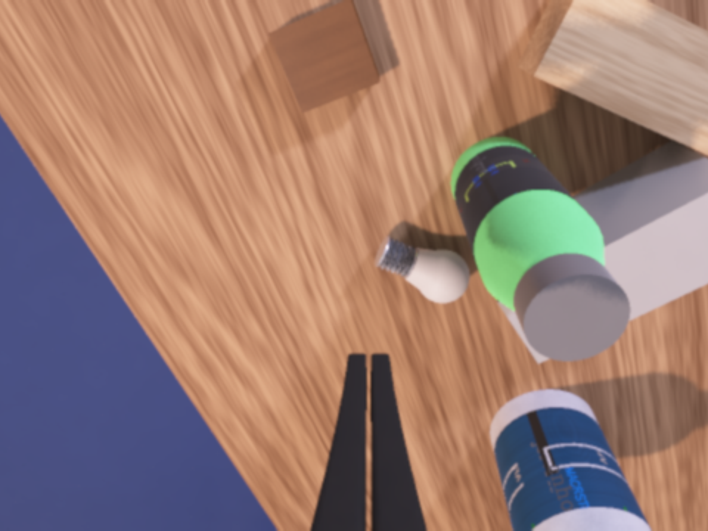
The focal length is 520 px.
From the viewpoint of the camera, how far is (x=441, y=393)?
0.32 metres

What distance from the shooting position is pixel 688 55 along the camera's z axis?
19.7cm

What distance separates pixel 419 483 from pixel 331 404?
0.09 meters

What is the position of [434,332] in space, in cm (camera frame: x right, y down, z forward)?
(4.7, 3.9, 29.9)

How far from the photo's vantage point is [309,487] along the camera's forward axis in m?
0.37

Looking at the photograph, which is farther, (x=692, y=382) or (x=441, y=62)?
(x=692, y=382)

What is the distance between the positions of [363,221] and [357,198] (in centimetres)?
1.3

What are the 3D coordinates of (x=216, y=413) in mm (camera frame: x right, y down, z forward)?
(-88, 95, 336)

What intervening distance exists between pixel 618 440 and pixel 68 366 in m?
1.32

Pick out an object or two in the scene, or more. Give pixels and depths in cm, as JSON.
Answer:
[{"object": "bulb", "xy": [425, 269], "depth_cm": 25.4}, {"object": "block", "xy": [326, 55], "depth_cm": 21.5}, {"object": "bottle", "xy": [537, 251], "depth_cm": 15.8}]

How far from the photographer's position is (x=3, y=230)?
1136mm

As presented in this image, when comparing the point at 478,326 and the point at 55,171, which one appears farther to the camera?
the point at 478,326

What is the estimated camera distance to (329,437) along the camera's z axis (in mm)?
342

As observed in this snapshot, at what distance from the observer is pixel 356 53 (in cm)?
21.4

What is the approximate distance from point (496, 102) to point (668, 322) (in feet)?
0.54

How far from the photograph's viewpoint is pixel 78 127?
0.25 meters

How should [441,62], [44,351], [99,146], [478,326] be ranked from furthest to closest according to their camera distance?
[44,351]
[478,326]
[99,146]
[441,62]

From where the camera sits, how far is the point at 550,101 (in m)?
0.23
